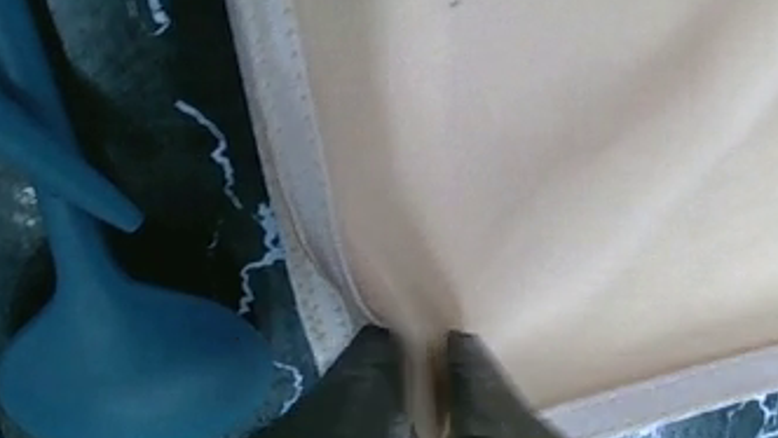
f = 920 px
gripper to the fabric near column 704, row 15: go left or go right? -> Right
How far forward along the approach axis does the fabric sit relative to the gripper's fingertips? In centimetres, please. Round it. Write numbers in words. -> Four centimetres
